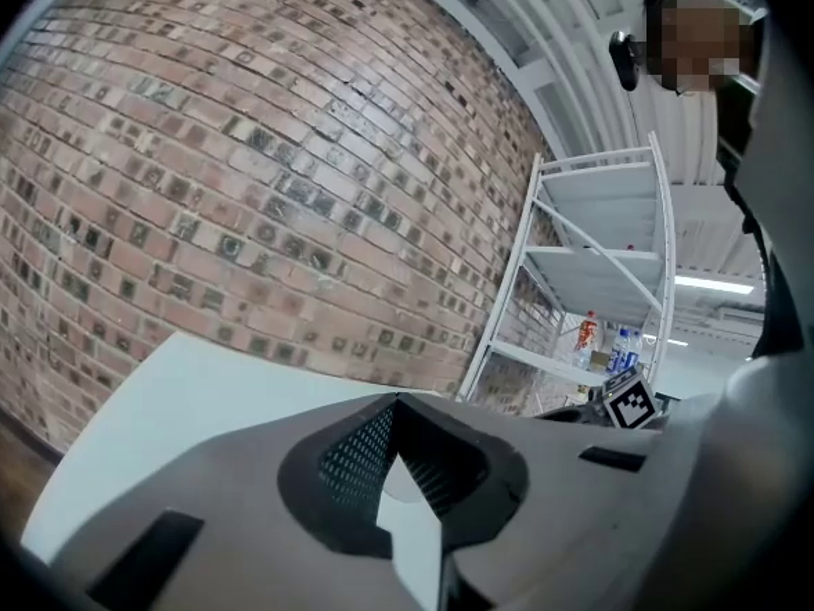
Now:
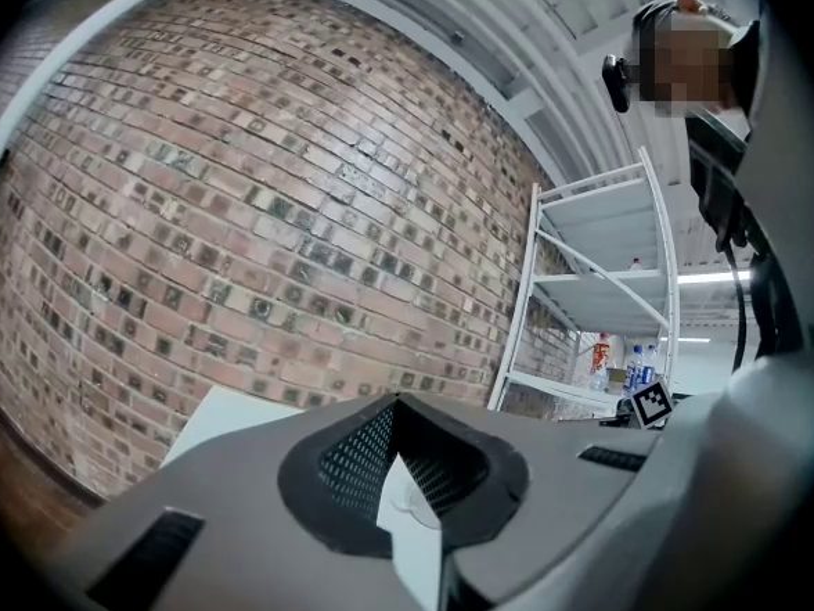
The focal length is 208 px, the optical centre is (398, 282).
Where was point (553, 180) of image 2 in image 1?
[555, 155]
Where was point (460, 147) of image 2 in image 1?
[463, 102]
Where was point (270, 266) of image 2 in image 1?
[243, 201]
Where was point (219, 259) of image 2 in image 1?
[189, 192]
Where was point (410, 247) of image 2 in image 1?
[399, 195]
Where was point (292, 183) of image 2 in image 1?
[276, 115]
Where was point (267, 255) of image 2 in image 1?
[241, 189]
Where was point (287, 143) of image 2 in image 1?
[275, 75]
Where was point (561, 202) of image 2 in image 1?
[560, 176]
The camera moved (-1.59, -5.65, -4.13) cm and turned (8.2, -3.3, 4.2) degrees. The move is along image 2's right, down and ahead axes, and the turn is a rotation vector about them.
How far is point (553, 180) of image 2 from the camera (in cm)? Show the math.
Same point in image 1: (555, 155)
Lens distortion: too large to triangulate
Depth by eye ≈ 124.8 cm
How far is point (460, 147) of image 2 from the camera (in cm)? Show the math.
Same point in image 1: (463, 102)
Lens distortion: too large to triangulate
Depth by eye ≈ 78.0 cm
